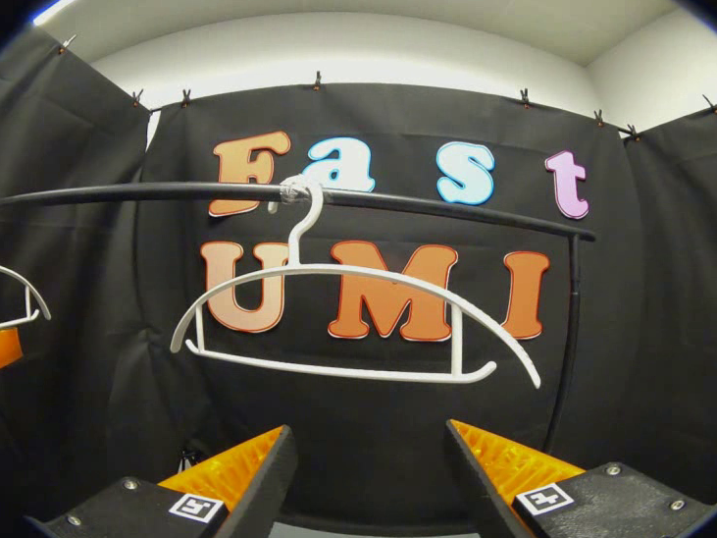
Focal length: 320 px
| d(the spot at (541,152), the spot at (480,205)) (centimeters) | 43.2 |
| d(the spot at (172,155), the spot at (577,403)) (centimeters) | 196.2 |
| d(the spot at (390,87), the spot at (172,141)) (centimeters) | 91.2 |
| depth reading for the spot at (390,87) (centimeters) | 106.2 |
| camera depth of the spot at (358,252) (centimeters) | 96.2 |
